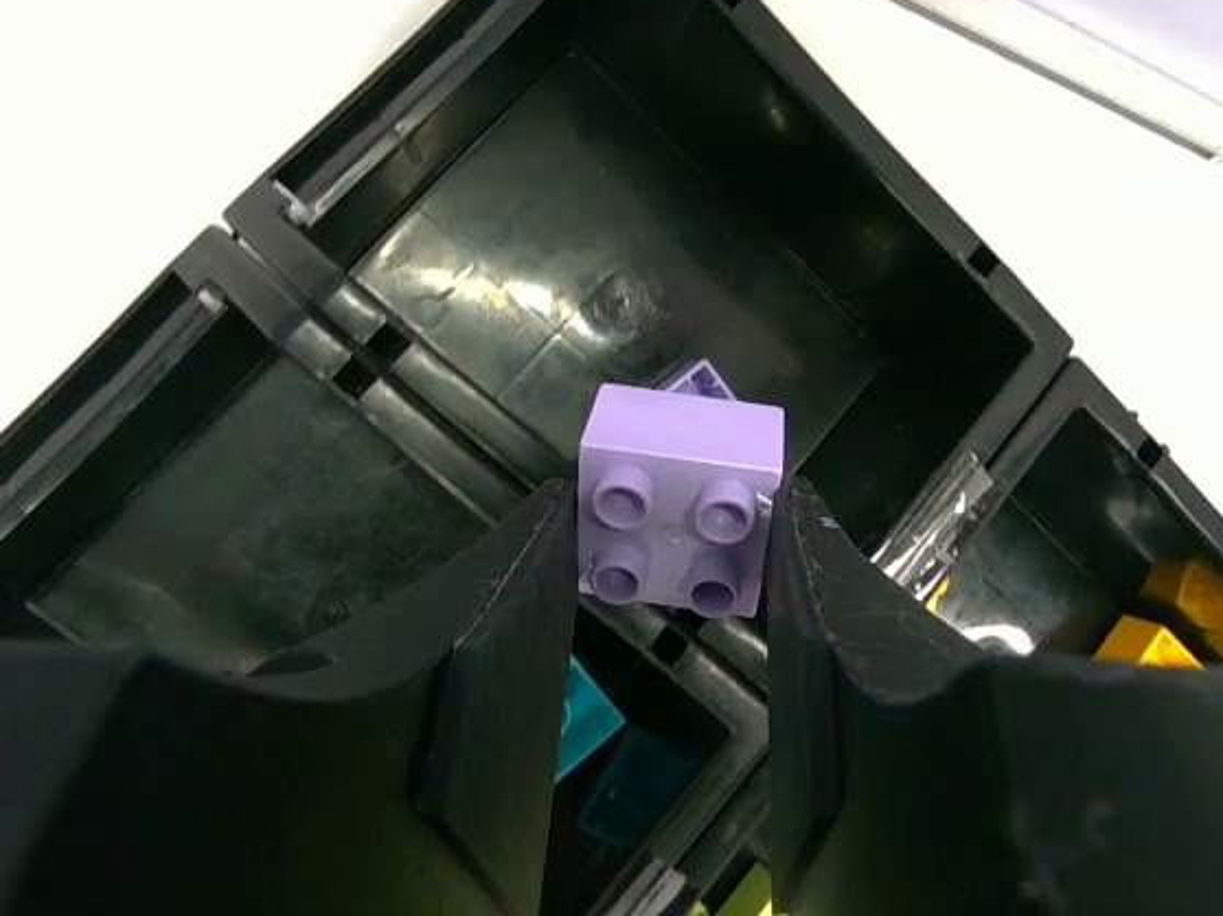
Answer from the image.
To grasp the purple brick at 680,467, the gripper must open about 0.029 metres.
